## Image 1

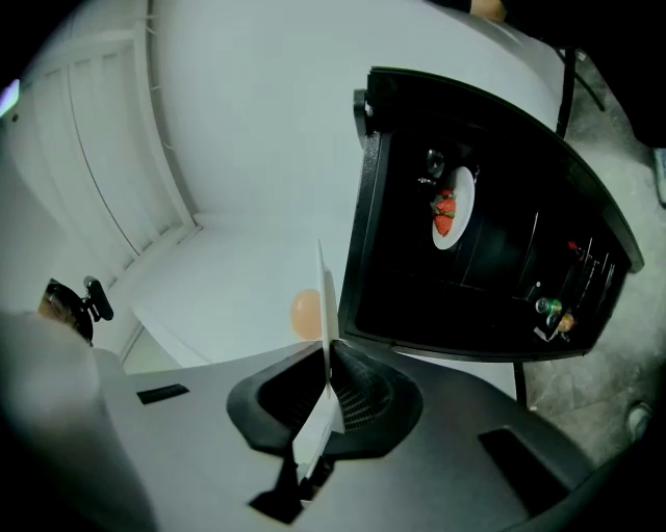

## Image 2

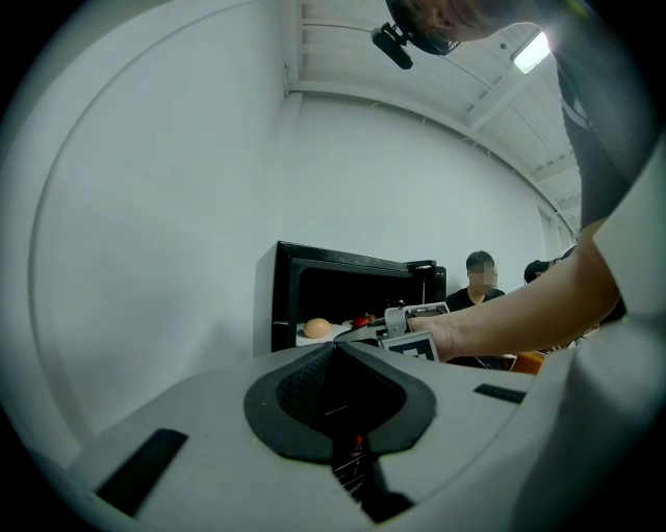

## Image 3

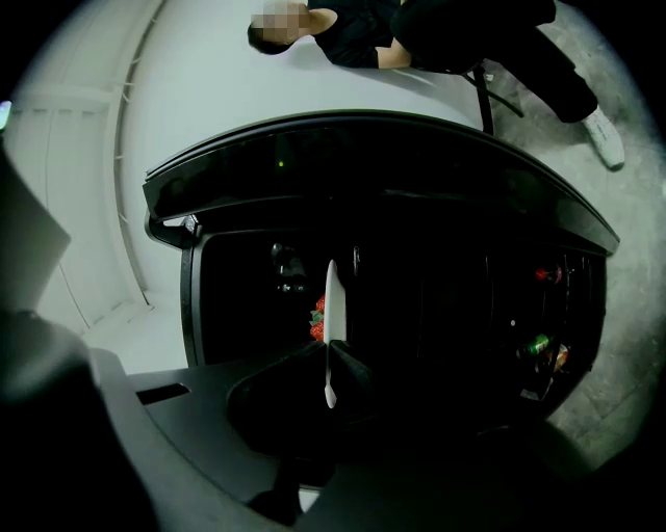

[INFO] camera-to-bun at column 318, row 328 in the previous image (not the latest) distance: 30.7 cm
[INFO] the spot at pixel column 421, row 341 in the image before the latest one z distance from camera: 15.8 cm
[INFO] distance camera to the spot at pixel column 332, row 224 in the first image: 100.7 cm
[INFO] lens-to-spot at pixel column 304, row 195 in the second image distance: 101.7 cm
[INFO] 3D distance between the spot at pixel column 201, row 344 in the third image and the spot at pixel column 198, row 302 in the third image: 4.5 cm
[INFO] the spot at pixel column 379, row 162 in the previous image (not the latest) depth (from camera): 108.9 cm
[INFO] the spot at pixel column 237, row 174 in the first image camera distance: 89.9 cm
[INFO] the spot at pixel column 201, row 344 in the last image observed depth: 12.3 cm
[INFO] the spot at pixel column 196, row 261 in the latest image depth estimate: 13.1 cm
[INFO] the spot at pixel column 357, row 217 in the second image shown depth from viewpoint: 104.7 cm
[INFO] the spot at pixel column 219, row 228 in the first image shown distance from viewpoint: 125.5 cm
